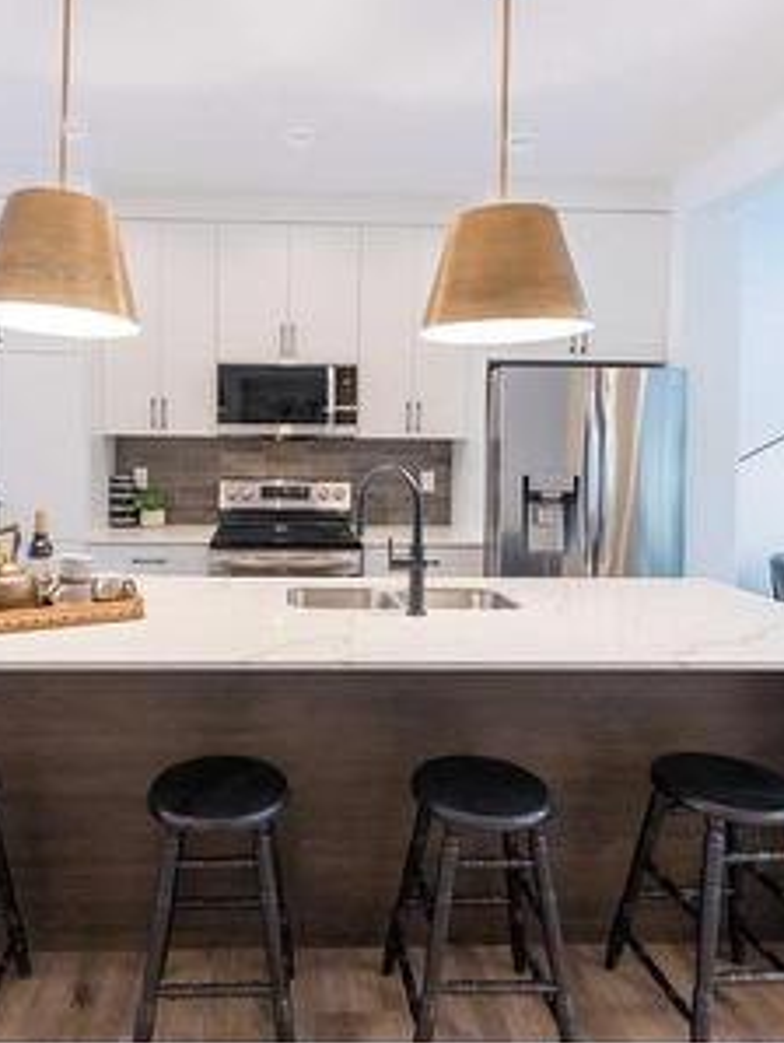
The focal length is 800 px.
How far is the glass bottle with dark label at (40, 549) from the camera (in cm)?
197.3
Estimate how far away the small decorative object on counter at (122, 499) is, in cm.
409.0
